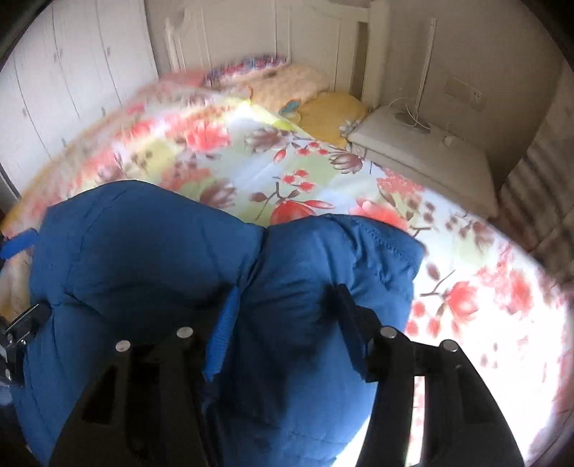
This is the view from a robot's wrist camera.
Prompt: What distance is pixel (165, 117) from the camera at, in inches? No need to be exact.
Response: About 13 in.

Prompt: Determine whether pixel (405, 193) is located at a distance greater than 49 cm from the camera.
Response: no

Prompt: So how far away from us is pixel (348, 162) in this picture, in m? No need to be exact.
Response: It's about 0.29 m away.

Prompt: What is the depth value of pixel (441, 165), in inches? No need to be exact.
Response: Maybe 20 in.

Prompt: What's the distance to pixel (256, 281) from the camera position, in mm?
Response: Pixel (256, 281) sits about 128 mm away.

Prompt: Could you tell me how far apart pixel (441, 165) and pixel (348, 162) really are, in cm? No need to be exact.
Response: Best guess: 46 cm.

